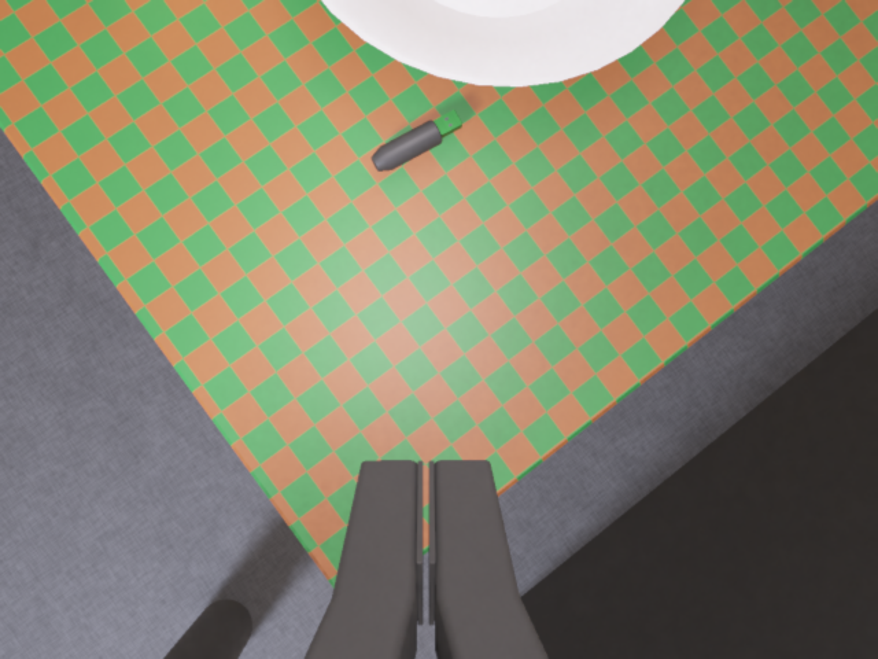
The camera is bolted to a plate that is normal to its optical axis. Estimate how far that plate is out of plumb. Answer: 84 deg
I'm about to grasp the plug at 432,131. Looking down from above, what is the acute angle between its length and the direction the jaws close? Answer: 30 deg
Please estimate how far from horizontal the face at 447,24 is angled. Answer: 21 deg
